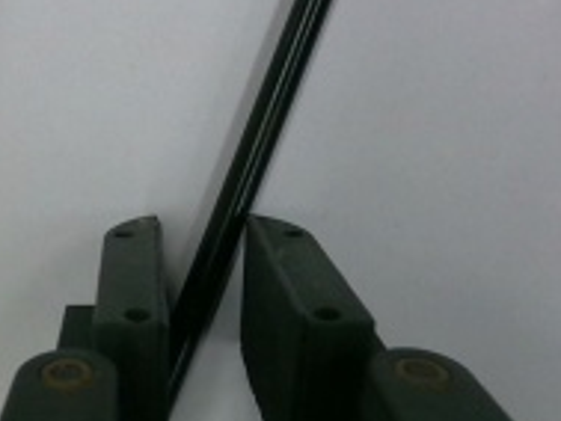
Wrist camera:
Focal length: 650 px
### Estimate how far from the lens the spot at [25, 413] is. Measure in millimeters. No need to be exact. Leave out the unit.
57

### Report the depth value at the rod at [274, 108]. Measure in millimeters. No need to be exact. Leave out the unit.
110

### How far off is the spot at [348, 197] from whoever took this picture? Measure in millimeters. No need to be exact. Leave out the unit.
113

### From where this photo was taken, how far away is the spot at [161, 10]? Measure in millimeters. No need to be exact. Leave out the unit.
106

